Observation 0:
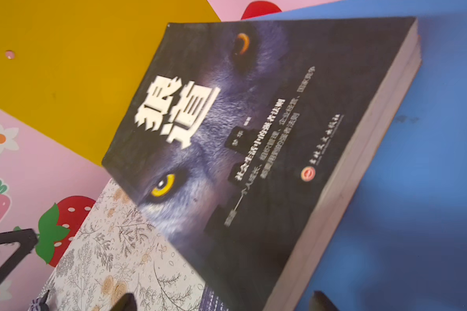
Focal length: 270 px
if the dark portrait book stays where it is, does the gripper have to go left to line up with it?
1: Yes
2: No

2

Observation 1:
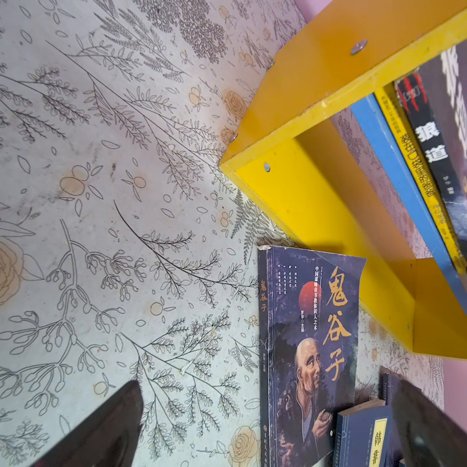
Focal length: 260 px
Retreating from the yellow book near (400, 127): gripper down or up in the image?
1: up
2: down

2

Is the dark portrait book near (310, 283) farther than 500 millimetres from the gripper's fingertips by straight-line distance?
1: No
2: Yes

1

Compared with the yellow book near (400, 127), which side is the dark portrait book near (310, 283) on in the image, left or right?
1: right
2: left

2

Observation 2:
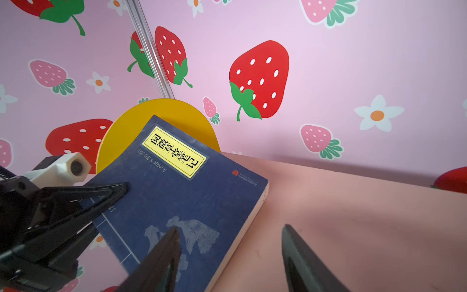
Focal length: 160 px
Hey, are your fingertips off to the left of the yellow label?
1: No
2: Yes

1

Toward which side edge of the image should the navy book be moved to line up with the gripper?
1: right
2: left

1

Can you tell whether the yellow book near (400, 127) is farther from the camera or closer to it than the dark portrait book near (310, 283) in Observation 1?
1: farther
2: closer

2

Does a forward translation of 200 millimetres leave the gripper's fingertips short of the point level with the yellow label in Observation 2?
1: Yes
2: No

2

